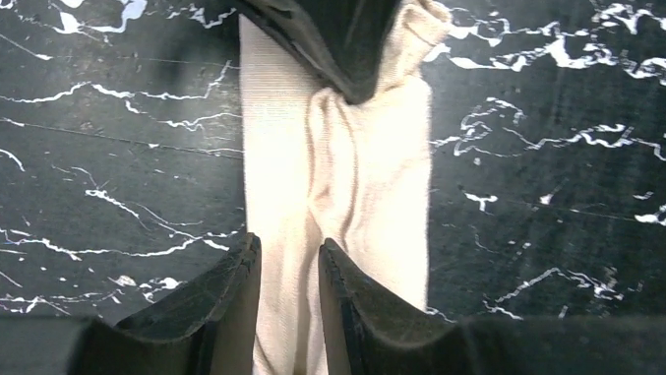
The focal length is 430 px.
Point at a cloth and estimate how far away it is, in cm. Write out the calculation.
Pixel: (337, 164)
Edges: (246, 206), (427, 206)
Size in pixels = 427 − 246 = 181 px
Actual size ≈ 8.5 cm
Distance = focal length × actual size ÷ size in pixels = 430 × 8.5 ÷ 181 = 20.2 cm
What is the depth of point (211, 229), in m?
0.21
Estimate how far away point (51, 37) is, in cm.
19.3
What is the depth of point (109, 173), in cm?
20.4
